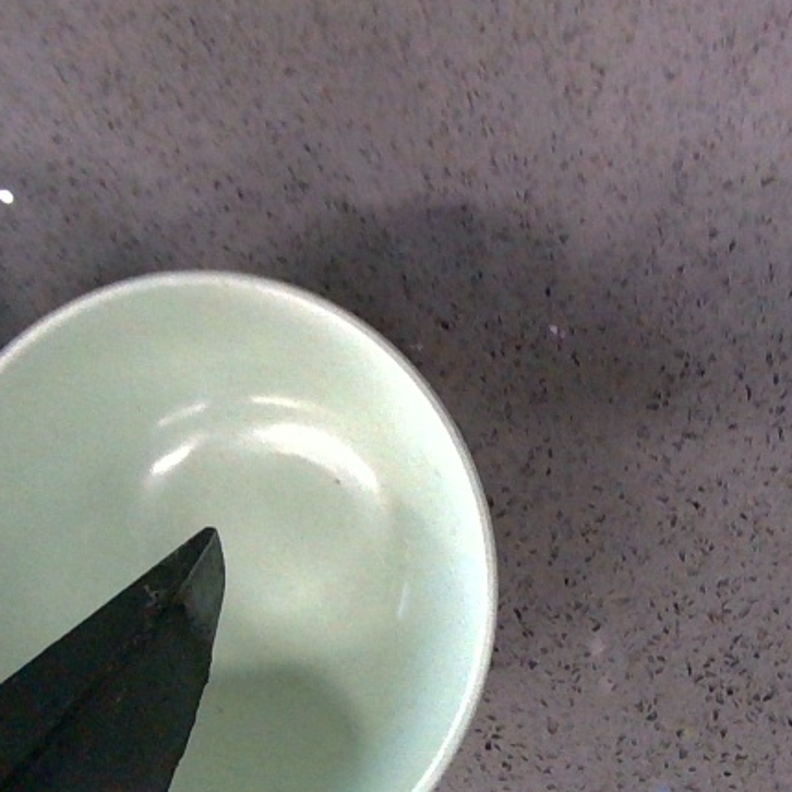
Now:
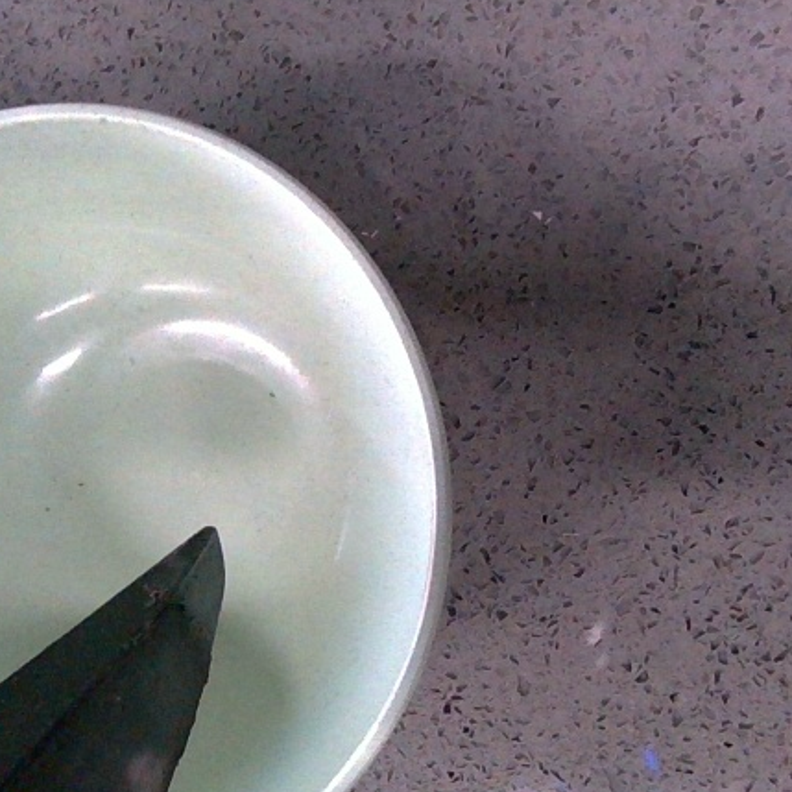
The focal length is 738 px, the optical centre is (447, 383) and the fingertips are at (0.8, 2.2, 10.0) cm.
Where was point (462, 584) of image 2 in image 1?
[498, 639]
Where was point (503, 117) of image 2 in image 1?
[523, 250]
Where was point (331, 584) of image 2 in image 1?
[391, 639]
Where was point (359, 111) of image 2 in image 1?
[405, 247]
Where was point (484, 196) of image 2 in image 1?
[509, 315]
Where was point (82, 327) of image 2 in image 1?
[187, 430]
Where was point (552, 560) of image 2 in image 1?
[574, 617]
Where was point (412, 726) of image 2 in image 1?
[459, 762]
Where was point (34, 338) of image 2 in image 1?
[149, 439]
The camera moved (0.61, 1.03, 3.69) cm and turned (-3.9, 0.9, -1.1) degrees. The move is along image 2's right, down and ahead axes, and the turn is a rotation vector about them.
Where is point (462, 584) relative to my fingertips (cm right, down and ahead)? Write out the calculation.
Match in image 1: (498, 639)
Lens distortion: small
With the camera's turn undone = (498, 639) rotated by (3.9, -0.9, 1.1) degrees = (481, 585)
Disparity in x = 481 - 462 = 19 px
Pixels from centre = 481 - 447 = 34 px
Depth = (focal length · move right - pixels from centre · move ahead) / disparity = (738 · 0.61 - 34 · 3.69) / 19 = (450.18 - 125.46) / 19 = 324.72 / 19 = 17.1 cm
Right of the camera = (x - centre x) · depth / focal length = (462 - 447) · 17.1 / 738 = 0.3 cm
Down from the camera = (y - centre y) · depth / focal length = (584 - 383) · 17.1 / 738 = 4.7 cm
Offset = (right, down, depth) - fingertips = (0.3, 4.7, 17.1) - (0.8, 2.2, 10.0) = (-0.5, 2.5, 7.1) cm
Between the fingers? no
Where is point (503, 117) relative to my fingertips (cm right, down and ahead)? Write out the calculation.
Match in image 1: (523, 250)
Lens distortion: small
With the camera's turn undone = (523, 250) rotated by (3.9, -0.9, 1.1) degrees = (515, 199)
Disparity in y = 199 - 117 = 82 px
Pixels from centre = 199 - 383 = -184 px
Depth = (focal length · move down - pixels from centre · move ahead) / disparity = (738 · 1.03 - (-184) · 3.69) / 82 = (760.14 - (-678.96)) / 82 = 1439.1 / 82 = 17.5 cm
Right of the camera = (x - centre x) · depth / focal length = (503 - 447) · 17.5 / 738 = 1.3 cm
Down from the camera = (y - centre y) · depth / focal length = (117 - 383) · 17.5 / 738 = -6.3 cm
Offset = (right, down, depth) - fingertips = (1.3, -6.3, 17.5) - (0.8, 2.2, 10.0) = (0.5, -8.5, 7.5) cm
Between the fingers? no
